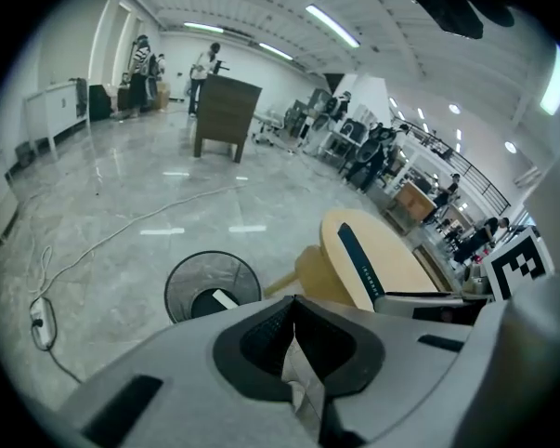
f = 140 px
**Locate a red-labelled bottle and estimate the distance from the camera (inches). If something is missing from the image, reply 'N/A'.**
N/A

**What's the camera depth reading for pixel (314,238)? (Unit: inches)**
39.0 inches

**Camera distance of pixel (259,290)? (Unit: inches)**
13.5 inches

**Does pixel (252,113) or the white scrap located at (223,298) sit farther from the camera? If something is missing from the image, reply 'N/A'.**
pixel (252,113)

